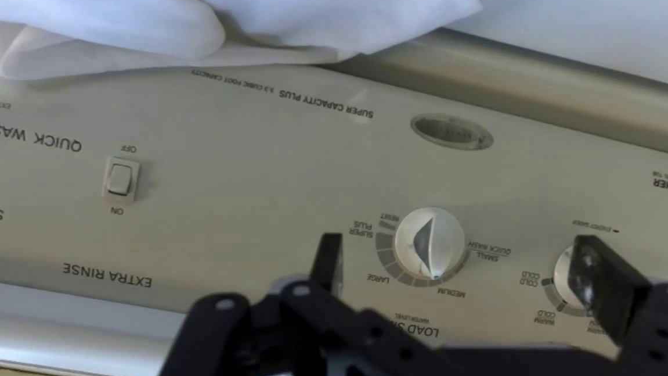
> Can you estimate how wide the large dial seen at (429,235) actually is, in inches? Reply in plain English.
The physical width of the large dial seen at (429,235) comes out to 1.6 in.
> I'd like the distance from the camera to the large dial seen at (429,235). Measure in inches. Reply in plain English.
Relative to the camera, the large dial seen at (429,235) sits at a depth of 8.8 in.
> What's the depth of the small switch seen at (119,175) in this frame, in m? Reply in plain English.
The small switch seen at (119,175) appears at a camera distance of 0.221 m.
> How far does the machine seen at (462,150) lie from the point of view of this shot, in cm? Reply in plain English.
The machine seen at (462,150) is at a depth of 24.8 cm.
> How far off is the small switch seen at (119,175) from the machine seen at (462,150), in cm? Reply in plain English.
The distance from the machine seen at (462,150) to the small switch seen at (119,175) is 18.6 cm.
